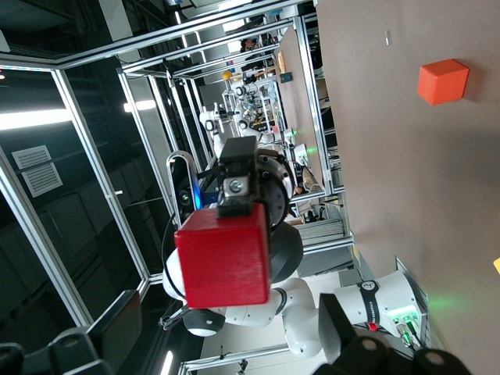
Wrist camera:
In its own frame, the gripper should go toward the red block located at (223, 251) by 0.9 centimeters left and 1.1 centimeters up.
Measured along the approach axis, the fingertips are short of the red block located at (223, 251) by 4.7 centimeters.
